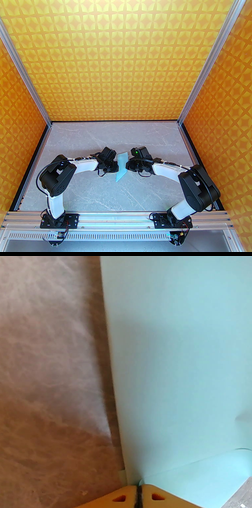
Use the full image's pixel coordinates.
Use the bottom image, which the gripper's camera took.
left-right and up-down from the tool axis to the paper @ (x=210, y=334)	3.6 cm to the right and 6.1 cm up.
